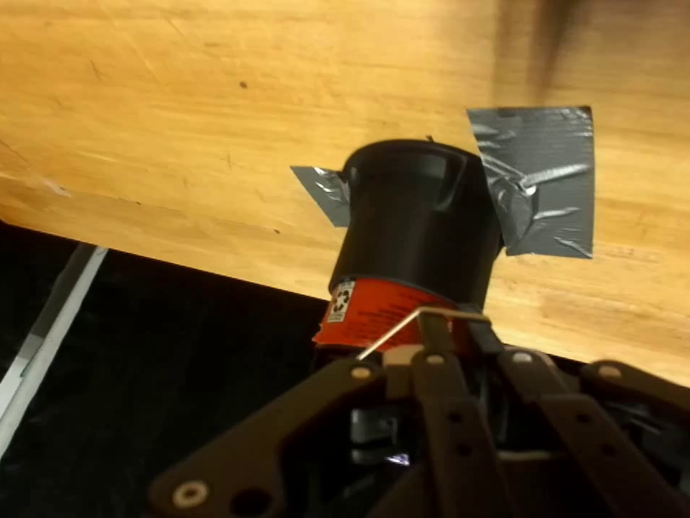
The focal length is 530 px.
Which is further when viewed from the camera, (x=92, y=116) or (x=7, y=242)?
(x=7, y=242)

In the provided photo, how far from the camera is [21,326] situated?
84.8 cm

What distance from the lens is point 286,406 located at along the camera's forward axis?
10.7cm

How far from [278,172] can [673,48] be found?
21.6cm

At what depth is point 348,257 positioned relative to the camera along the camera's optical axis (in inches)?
10.45

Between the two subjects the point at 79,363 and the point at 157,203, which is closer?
the point at 157,203

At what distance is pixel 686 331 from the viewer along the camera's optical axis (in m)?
0.348

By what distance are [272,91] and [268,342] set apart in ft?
1.921

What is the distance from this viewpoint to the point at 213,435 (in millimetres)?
760

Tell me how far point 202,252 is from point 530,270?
0.335 m

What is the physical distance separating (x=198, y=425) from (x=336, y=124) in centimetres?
63.3

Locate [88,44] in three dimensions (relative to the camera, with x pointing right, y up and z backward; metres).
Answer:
(-0.127, 0.106, -0.264)

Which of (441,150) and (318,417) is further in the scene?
(441,150)

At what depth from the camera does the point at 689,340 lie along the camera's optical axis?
35.9 centimetres

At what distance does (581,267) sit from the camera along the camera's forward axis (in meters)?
0.312

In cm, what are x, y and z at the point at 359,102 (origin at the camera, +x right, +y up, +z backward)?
(0.6, 7.0, -23.7)

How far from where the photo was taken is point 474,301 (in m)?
0.260
